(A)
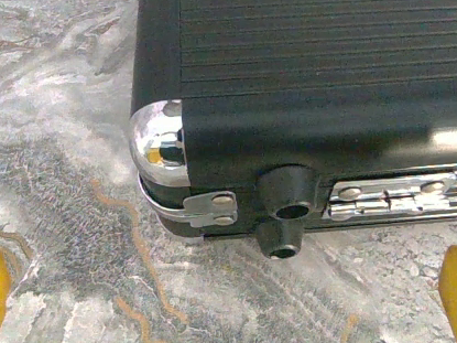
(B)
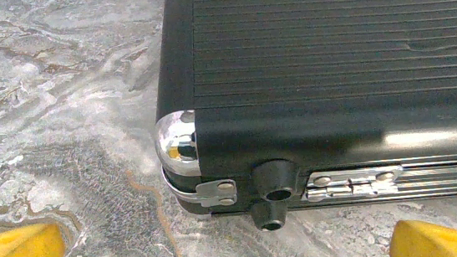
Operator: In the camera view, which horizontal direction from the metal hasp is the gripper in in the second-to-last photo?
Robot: Left.
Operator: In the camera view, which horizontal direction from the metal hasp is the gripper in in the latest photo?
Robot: Left.
